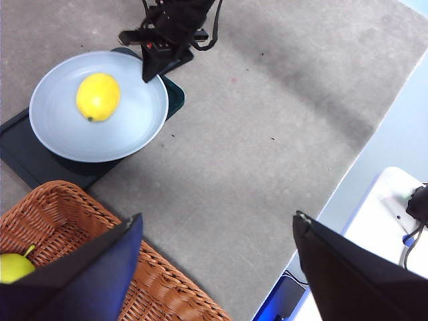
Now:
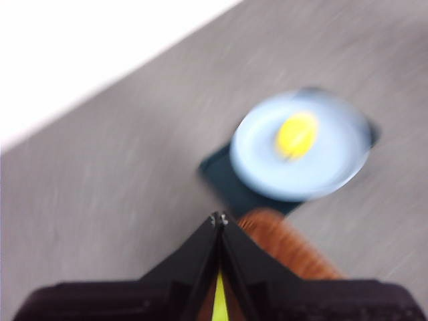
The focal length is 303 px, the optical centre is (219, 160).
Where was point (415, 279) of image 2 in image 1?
[206, 218]
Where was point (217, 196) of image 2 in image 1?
[11, 169]
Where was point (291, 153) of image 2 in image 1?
[91, 116]
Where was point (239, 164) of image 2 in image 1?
[34, 132]
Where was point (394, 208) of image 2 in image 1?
[191, 161]
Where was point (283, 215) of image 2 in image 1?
[88, 180]
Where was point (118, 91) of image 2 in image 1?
out of view
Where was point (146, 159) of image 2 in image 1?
out of view
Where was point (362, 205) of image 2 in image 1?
[165, 161]
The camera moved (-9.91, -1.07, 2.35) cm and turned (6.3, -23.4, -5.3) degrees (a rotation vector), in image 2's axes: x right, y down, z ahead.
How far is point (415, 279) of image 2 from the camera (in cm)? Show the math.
Same point in image 1: (206, 218)
Lens distortion: small
Without the rotation = (206, 218) rotated by (-6.3, 23.4, 5.3) degrees = (329, 264)
Parallax in x = 329 - 415 = -86 px
Pixels from centre = 329 - 219 = 110 px
Depth = (focal length × move right - pixels from centre × move ahead) / parallax = (303 × (-9.91) - 110 × 2.35) / (-86) = (-3002.73 - 258.5) / (-86) = -3261.23 / (-86) = 37.9 cm
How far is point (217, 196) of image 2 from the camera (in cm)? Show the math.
Same point in image 1: (11, 169)
Lens distortion: small
Without the rotation = (11, 169) rotated by (-6.3, 23.4, 5.3) degrees = (158, 188)
Parallax in x = 158 - 217 = -59 px
Pixels from centre = 158 - 219 = -61 px
Depth = (focal length × move right - pixels from centre × move ahead) / parallax = (303 × (-9.91) - (-61) × 2.35) / (-59) = (-3002.73 - (-143.35)) / (-59) = -2859.38 / (-59) = 48.5 cm
